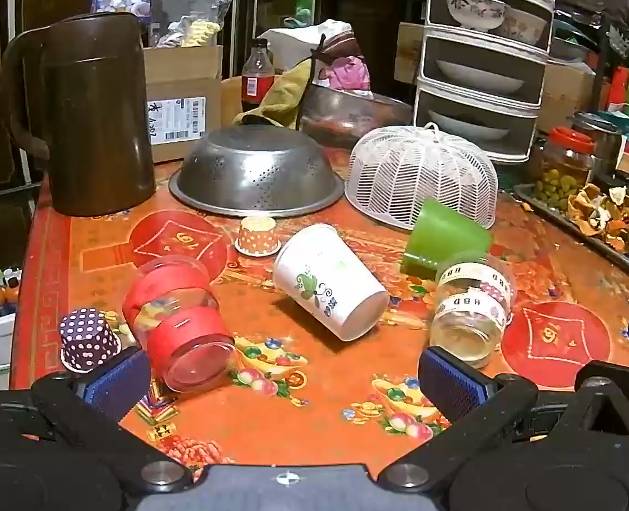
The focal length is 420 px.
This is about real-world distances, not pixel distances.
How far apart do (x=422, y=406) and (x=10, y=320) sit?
40.52 inches

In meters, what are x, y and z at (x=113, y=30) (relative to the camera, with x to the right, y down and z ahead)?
(-0.240, -0.275, 0.406)

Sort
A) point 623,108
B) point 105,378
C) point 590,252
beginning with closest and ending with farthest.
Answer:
1. point 105,378
2. point 590,252
3. point 623,108

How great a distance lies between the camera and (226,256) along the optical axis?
43.1cm

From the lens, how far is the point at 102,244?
1.400 feet

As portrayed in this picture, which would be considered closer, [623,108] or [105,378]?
[105,378]

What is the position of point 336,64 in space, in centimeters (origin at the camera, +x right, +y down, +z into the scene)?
(4.6, -35.8, 71.9)

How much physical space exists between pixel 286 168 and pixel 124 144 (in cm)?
21.4

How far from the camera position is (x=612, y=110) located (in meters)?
0.85

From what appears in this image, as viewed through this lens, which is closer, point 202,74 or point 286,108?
point 202,74

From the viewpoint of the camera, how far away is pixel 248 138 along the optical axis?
0.56 metres

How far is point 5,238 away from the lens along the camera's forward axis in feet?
3.17

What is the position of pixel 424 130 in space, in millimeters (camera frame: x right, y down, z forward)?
(158, -176, 558)

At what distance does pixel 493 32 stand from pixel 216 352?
0.65m

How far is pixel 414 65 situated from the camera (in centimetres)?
125.8

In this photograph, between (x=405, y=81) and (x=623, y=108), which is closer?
(x=623, y=108)

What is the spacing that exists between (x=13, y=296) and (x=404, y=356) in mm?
1013

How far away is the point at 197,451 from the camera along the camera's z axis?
0.23 m

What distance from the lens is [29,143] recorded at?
16.31 inches

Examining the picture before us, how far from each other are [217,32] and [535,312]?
65.4cm

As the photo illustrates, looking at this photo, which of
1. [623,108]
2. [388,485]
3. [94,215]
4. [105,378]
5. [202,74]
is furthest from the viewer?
[623,108]

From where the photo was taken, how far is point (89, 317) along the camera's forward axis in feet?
0.91

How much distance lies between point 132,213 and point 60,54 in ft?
0.75
